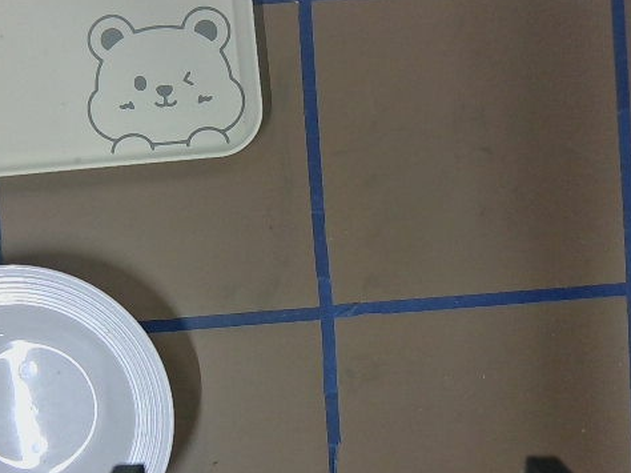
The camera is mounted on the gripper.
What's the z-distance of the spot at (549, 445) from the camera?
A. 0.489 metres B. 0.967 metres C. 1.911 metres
A. 0.489 metres

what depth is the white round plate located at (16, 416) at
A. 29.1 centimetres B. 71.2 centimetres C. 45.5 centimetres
C. 45.5 centimetres

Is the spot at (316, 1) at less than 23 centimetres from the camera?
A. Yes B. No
B. No

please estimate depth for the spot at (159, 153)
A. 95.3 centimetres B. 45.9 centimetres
B. 45.9 centimetres

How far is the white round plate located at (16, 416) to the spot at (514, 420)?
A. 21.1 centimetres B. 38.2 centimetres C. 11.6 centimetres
B. 38.2 centimetres

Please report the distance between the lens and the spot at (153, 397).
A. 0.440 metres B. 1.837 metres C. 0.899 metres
A. 0.440 metres

